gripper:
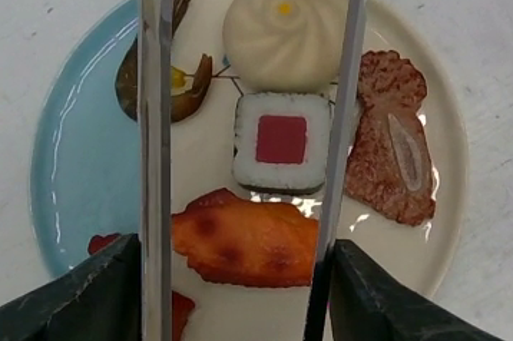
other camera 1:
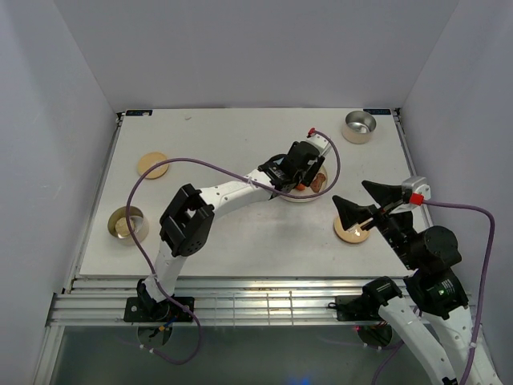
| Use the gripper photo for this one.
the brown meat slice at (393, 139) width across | 3.1 centimeters. |
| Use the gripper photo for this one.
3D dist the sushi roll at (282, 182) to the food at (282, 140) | 1.8 centimeters. |
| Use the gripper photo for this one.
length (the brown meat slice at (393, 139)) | 7.6 centimeters. |
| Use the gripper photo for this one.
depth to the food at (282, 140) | 24.2 centimeters. |
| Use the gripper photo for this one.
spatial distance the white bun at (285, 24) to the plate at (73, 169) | 12.8 centimeters. |
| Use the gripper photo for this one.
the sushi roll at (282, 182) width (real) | 4.0 centimeters. |
